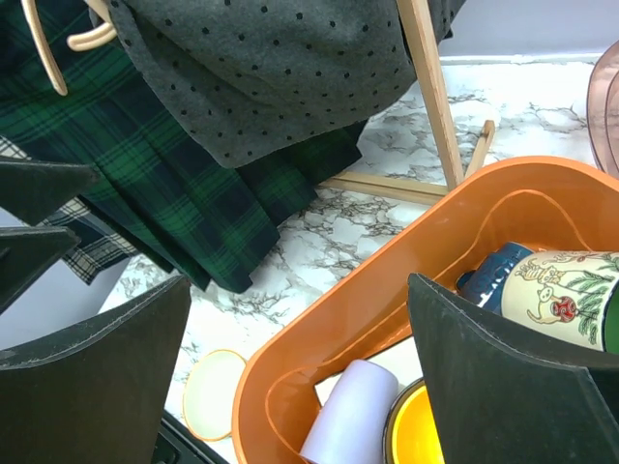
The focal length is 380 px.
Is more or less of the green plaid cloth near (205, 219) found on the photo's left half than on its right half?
more
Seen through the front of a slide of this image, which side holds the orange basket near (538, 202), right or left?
right
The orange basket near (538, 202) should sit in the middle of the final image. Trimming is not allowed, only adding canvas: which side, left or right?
right
